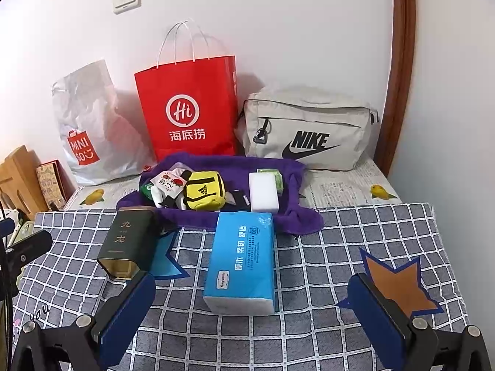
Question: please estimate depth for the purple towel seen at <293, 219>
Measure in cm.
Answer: approx. 39.2 cm

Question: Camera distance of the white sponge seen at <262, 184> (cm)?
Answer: approx. 43.5 cm

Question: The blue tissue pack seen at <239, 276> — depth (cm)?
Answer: approx. 28.0 cm

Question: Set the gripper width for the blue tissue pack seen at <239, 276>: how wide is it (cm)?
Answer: approx. 8.6 cm

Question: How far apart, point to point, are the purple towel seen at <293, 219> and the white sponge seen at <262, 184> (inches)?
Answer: approx. 3.7 in

